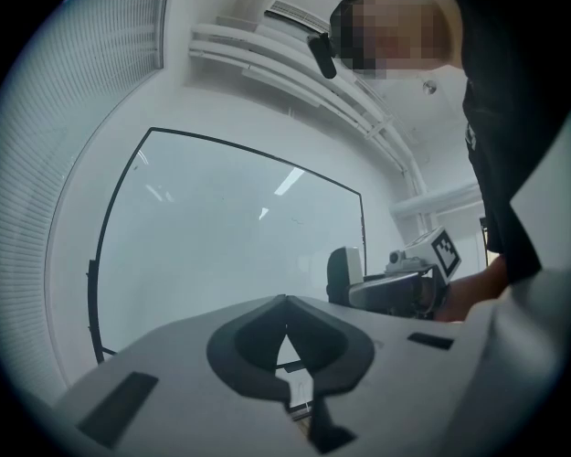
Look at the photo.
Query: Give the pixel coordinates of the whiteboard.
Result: (x=222, y=249)
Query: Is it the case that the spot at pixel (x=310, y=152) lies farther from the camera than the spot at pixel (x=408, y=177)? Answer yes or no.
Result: no
